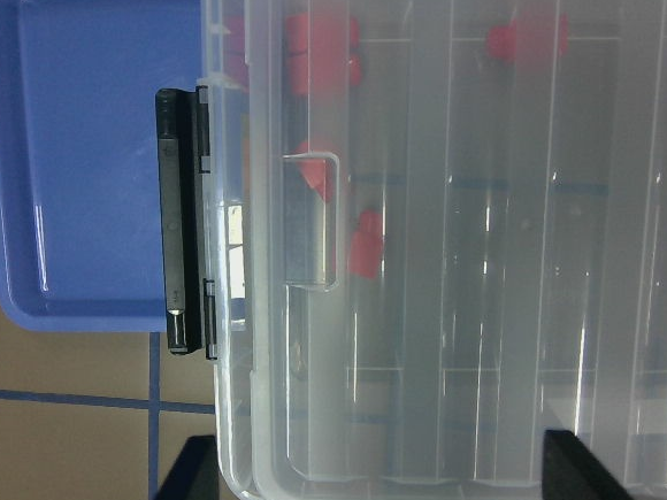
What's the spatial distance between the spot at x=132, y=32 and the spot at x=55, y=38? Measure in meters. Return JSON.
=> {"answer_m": 0.072}
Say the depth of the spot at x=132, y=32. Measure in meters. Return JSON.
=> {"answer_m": 0.484}
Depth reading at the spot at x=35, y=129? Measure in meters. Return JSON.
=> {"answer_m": 0.498}
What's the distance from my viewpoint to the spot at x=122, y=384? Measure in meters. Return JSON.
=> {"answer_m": 0.532}
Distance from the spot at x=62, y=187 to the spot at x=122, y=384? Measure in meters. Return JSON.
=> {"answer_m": 0.200}
